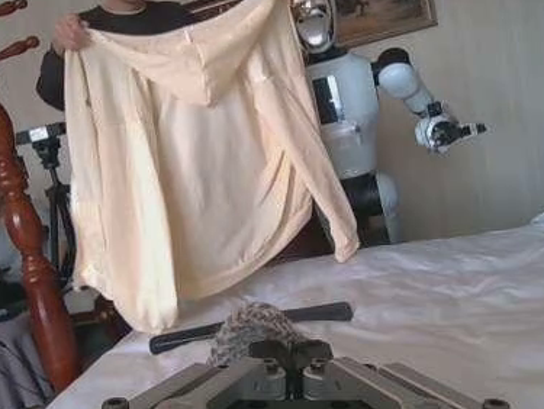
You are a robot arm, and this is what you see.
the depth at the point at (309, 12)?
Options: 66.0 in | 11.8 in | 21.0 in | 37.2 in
66.0 in

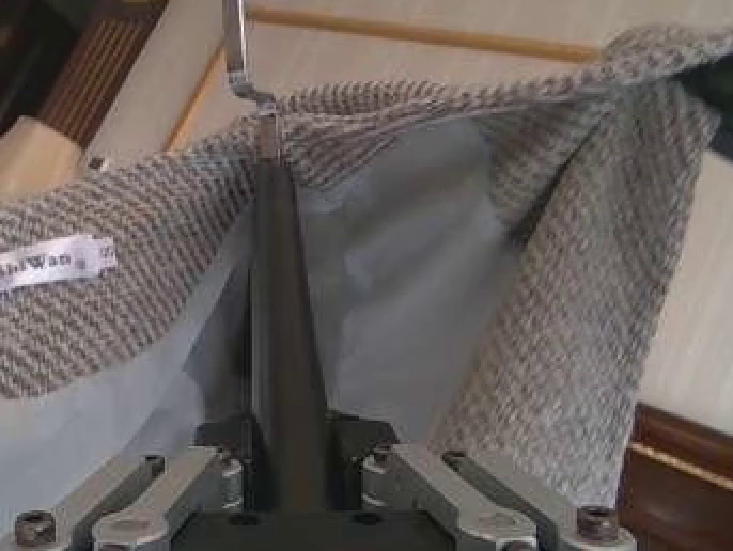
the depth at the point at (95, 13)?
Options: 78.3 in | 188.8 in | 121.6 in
121.6 in

